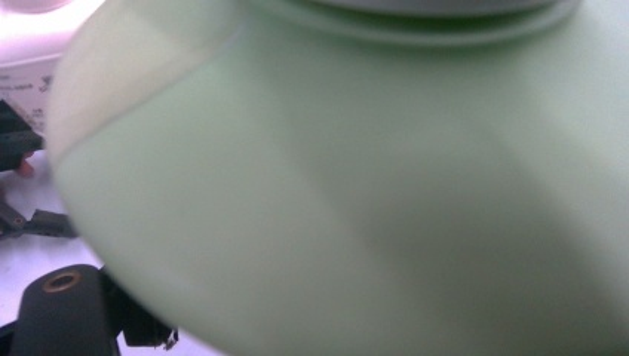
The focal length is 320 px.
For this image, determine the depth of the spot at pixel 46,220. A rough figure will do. Approx. 26cm
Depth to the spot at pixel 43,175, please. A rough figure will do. Approx. 32cm
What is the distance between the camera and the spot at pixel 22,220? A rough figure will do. Approx. 26cm
